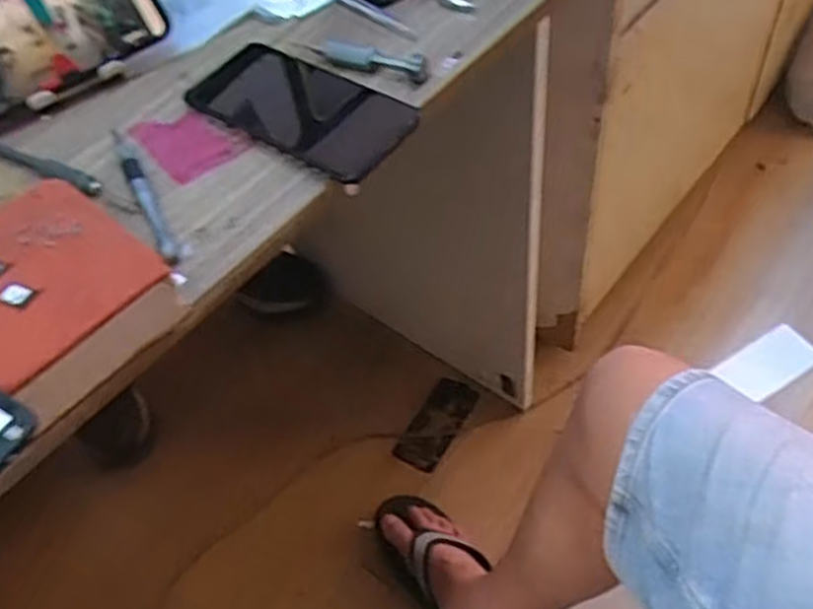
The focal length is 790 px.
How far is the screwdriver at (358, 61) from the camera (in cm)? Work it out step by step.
Edge pixels: (302, 45), (428, 65)
Physical span across the view ~ 8.8 cm
Span in pixels = sqrt((428 - 302)**2 + (65 - 45)**2) = 128 px
Distance = focal length * physical span / span in pixels = 790 * 8.8 / 128 = 54.3 cm
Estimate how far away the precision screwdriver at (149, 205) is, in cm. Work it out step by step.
Edge pixels: (114, 129), (176, 263)
Physical span across the view ~ 9.2 cm
Span in pixels = sqrt((176 - 114)**2 + (263 - 129)**2) = 148 px
Distance = focal length * physical span / span in pixels = 790 * 9.2 / 148 = 49.1 cm
